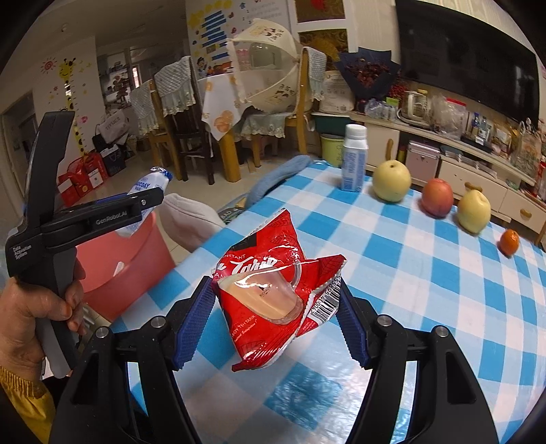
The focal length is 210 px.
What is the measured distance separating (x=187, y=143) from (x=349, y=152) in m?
1.520

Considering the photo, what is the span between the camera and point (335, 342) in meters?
0.188

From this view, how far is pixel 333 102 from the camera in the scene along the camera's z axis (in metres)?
1.293

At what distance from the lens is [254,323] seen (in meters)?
0.087

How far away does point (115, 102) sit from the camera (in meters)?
2.119

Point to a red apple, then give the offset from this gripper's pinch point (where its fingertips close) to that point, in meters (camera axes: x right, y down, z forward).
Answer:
[438,198], offset (0.303, -0.088, 0.170)

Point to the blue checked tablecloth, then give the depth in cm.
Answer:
(427, 290), 21.5 cm

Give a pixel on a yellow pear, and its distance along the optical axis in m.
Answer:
[391, 180], 0.344 m

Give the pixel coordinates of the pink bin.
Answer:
[125,259]

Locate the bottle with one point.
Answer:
[146, 186]

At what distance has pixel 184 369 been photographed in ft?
0.555

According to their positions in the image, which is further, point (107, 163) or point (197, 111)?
point (107, 163)

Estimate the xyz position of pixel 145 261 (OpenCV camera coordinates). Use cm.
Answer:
(-17.9, 4.9, 24.9)

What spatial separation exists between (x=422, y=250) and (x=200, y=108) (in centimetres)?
131.9

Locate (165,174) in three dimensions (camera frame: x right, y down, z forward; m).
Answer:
(-0.127, -0.060, 0.215)

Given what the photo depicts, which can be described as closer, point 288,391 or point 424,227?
point 288,391

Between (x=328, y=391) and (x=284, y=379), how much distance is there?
4.5 cm

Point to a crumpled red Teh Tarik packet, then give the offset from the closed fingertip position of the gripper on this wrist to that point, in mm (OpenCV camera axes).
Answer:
(273, 290), offset (-2, -5, -28)

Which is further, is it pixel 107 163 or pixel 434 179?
pixel 107 163

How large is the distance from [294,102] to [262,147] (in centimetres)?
55.2

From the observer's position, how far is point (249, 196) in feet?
1.486

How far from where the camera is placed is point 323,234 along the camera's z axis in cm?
32.0

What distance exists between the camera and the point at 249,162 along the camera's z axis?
1.679 m
